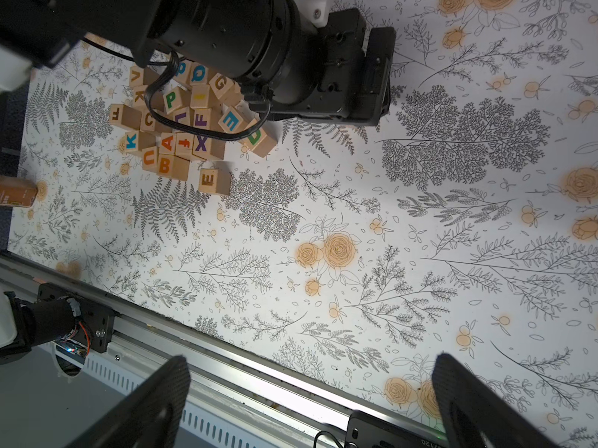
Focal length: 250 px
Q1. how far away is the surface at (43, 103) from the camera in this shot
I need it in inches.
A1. ~20.3 inches

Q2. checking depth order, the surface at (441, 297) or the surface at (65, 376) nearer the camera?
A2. the surface at (441, 297)

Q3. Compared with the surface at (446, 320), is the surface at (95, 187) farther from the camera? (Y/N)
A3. Y

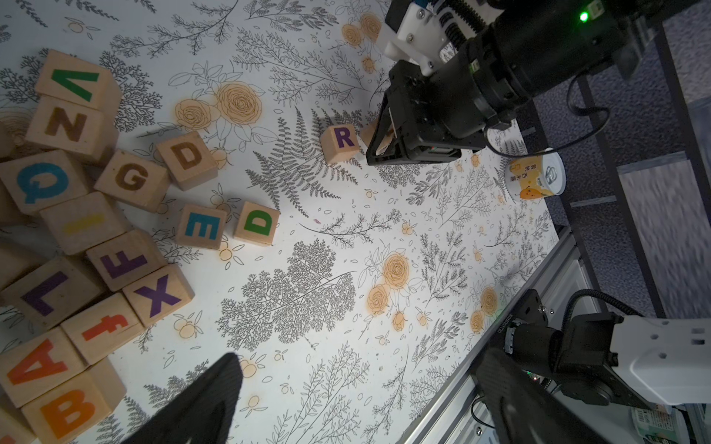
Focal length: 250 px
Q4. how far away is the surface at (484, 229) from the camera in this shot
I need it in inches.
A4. ~15.8 inches

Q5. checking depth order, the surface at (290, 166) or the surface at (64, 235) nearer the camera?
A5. the surface at (64, 235)

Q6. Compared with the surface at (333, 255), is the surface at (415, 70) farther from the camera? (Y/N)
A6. N

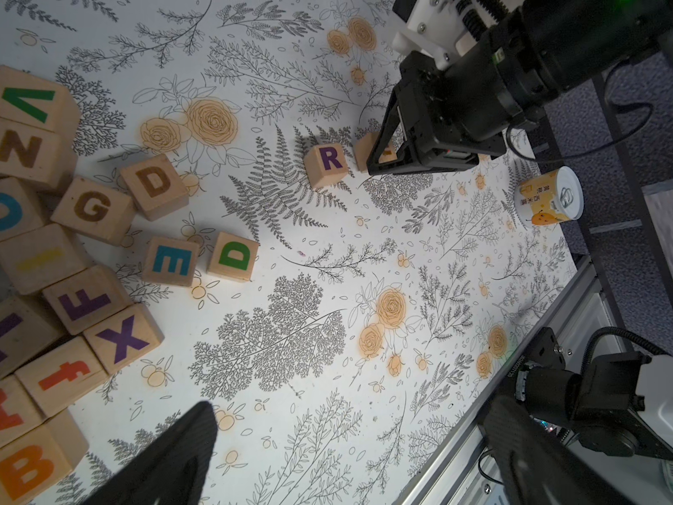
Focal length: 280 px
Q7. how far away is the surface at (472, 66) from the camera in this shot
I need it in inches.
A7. ~7.4 inches

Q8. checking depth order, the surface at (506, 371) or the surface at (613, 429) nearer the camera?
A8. the surface at (613, 429)

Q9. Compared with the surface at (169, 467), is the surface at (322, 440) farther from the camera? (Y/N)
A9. Y

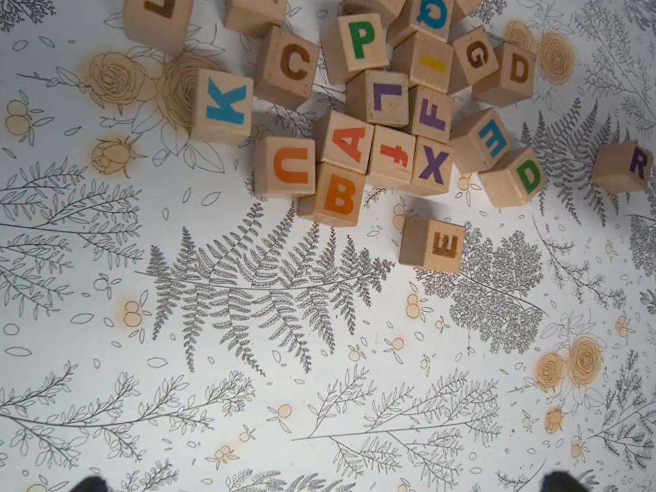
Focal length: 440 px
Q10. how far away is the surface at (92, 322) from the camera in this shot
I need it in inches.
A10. ~9.3 inches

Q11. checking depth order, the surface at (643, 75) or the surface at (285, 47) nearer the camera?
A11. the surface at (285, 47)

